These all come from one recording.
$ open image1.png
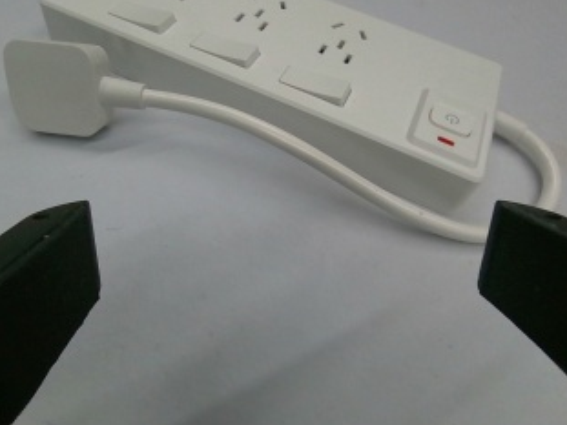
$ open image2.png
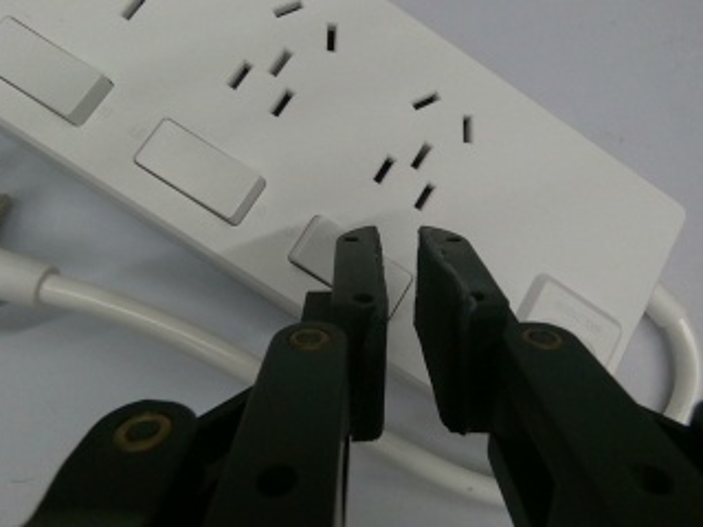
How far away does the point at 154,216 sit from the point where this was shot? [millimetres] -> Around 116 mm.
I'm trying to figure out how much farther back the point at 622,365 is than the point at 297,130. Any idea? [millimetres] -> Around 31 mm.
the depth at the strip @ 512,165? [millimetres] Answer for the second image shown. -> Around 131 mm.
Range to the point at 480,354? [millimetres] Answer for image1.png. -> Around 144 mm.
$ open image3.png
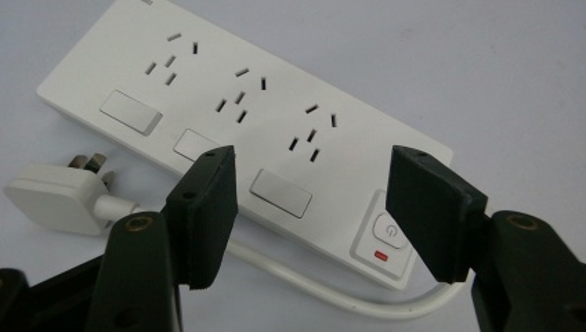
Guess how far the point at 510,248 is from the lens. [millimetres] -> Around 63 mm.
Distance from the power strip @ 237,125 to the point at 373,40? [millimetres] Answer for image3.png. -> Around 125 mm.
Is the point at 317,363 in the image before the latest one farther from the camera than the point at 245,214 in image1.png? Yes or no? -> No.
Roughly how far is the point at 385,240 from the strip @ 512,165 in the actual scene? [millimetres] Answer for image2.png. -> Around 43 mm.
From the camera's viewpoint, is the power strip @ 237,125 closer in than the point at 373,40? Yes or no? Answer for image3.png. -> Yes.
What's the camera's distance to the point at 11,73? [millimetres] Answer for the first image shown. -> Around 148 mm.
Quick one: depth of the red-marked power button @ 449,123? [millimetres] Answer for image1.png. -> Around 168 mm.
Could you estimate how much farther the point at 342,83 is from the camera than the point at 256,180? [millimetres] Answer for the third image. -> Around 51 mm.
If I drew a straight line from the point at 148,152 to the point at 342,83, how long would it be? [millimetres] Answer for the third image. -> Around 129 mm.
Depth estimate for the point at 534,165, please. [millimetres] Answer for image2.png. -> Around 132 mm.
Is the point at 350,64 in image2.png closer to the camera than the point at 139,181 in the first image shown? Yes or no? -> Yes.
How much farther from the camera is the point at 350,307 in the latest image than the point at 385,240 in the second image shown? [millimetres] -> 32 mm.
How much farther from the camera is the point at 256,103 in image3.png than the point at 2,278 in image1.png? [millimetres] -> 106 mm.
